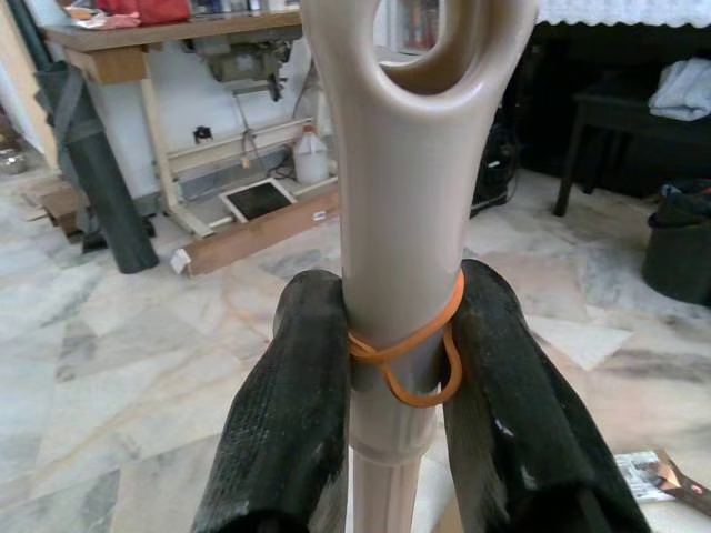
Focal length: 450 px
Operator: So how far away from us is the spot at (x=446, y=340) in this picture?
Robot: 8 cm.
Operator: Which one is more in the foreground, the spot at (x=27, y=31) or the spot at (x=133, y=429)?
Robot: The spot at (x=133, y=429).
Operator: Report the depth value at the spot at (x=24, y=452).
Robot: 97 cm.
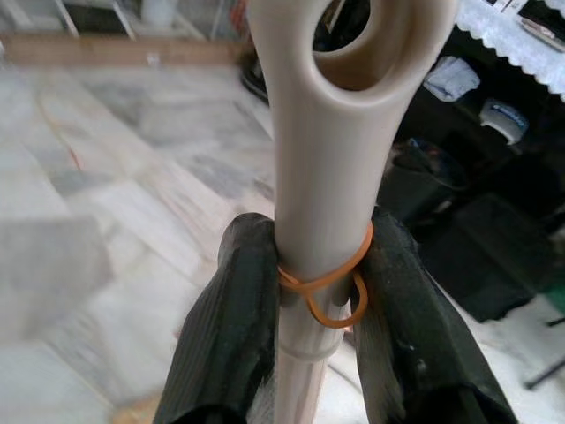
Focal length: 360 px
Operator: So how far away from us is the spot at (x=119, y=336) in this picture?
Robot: 78 cm.
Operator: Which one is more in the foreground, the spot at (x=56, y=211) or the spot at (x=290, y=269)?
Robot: The spot at (x=290, y=269).
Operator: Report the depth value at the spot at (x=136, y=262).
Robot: 89 cm.
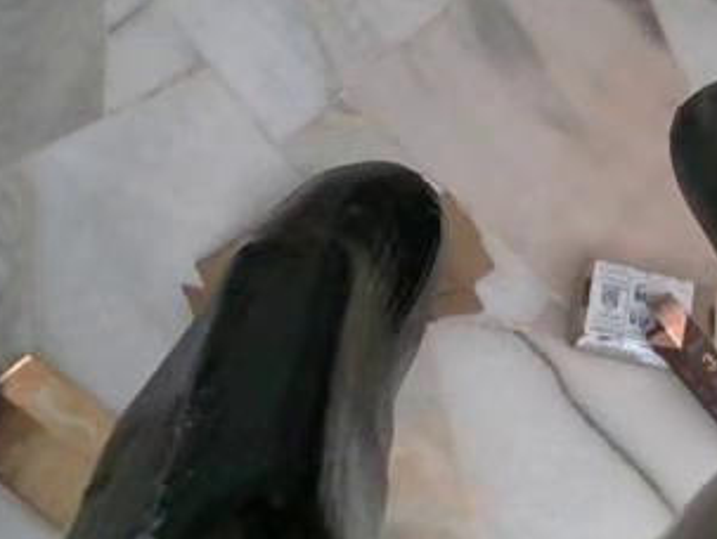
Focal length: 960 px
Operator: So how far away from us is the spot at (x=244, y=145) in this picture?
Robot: 96 cm.
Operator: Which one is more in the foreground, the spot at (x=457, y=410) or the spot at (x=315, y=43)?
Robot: The spot at (x=457, y=410).
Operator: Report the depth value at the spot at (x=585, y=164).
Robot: 97 cm.
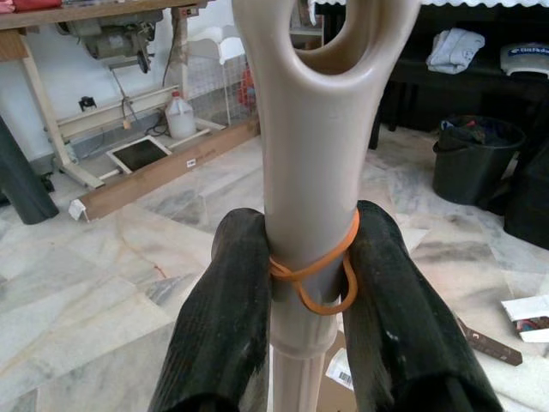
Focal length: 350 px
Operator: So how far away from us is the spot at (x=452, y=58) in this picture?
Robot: 135 cm.
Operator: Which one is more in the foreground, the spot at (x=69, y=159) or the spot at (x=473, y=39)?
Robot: The spot at (x=473, y=39).
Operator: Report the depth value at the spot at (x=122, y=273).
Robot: 115 cm.
